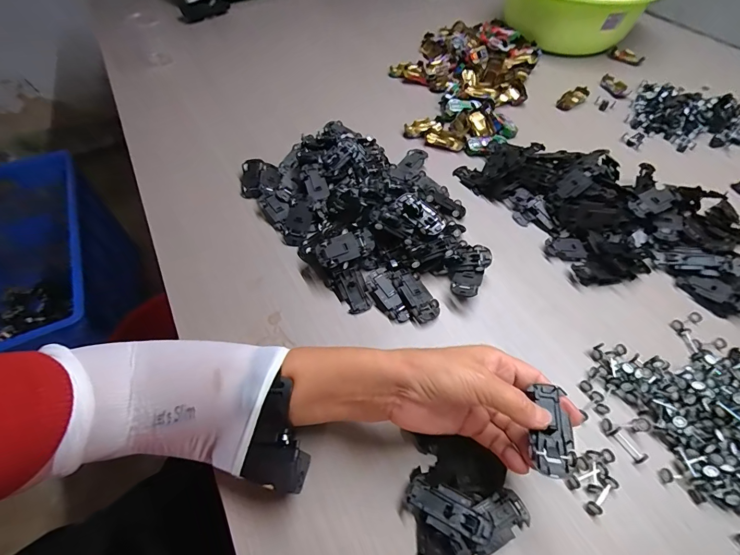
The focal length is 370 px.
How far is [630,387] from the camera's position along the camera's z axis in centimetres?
34.0

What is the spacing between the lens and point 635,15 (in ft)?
2.294

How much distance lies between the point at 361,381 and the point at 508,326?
0.655ft

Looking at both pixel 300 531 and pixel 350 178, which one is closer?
pixel 300 531

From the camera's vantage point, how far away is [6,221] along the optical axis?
1.165 meters

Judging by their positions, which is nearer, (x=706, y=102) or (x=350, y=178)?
(x=350, y=178)

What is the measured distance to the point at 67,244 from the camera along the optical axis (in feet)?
4.100

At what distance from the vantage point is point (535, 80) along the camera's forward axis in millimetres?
709

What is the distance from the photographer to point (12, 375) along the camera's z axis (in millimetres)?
234

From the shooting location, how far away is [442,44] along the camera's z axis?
754mm

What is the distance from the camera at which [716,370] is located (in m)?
0.347

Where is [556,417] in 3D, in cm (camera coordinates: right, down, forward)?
(14.1, 10.6, 27.9)

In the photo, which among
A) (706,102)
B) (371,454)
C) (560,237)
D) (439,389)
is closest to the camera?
(439,389)

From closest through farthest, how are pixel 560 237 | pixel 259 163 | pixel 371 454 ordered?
1. pixel 371 454
2. pixel 560 237
3. pixel 259 163

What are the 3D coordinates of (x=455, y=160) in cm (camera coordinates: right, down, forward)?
(13.0, -17.8, 56.1)

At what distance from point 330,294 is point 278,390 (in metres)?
0.155

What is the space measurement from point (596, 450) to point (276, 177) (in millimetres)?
479

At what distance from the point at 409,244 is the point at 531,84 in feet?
1.636

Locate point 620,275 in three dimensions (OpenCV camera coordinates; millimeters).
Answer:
(285, -3, 419)

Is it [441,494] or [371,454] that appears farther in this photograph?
[371,454]

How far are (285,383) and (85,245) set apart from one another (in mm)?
1358

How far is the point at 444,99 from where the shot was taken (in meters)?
0.627

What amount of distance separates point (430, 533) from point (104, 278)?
1.472m
